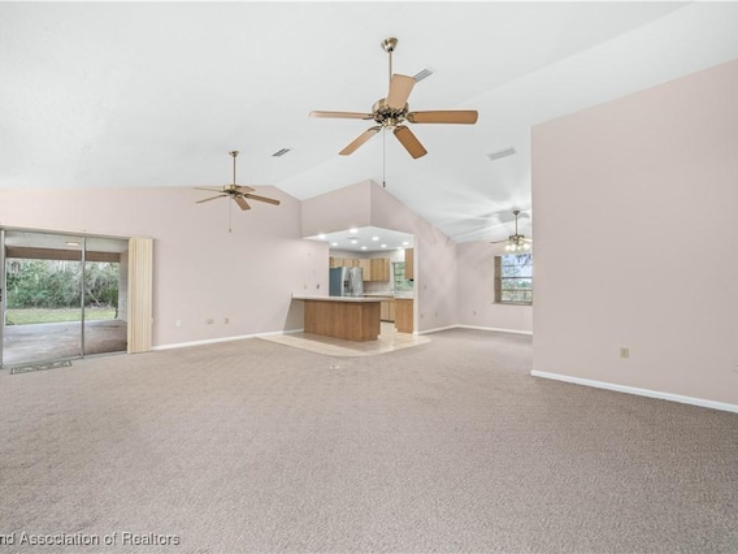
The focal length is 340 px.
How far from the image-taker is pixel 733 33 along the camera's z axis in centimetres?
312

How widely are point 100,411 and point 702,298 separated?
19.9ft

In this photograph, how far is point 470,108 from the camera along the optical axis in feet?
14.3

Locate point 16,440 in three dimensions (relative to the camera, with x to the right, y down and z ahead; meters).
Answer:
(-2.79, 1.29, 2.63)

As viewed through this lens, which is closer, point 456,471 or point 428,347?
point 456,471

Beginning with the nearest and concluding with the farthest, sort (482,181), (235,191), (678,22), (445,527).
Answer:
(445,527) < (678,22) < (235,191) < (482,181)

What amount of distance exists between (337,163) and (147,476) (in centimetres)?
533

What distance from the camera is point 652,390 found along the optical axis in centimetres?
383

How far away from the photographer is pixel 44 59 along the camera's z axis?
235cm

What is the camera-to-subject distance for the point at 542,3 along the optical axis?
2668 millimetres

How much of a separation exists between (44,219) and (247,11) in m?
5.05

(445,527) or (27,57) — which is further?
(27,57)

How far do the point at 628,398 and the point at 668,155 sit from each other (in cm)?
262

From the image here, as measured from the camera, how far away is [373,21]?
106 inches

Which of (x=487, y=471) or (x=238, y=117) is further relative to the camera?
(x=238, y=117)

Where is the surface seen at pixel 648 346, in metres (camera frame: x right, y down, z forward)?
(3.05, 0.76, 3.87)

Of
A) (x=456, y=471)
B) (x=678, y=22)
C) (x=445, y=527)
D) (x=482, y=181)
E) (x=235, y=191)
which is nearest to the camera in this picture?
(x=445, y=527)

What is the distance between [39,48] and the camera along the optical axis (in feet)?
7.41

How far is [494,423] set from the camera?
3079mm

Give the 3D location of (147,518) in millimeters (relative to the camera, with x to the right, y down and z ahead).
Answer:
(-1166, 1264, 1768)

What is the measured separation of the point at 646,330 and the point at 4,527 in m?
5.40

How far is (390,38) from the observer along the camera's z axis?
2890 mm

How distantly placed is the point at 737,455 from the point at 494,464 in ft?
5.87
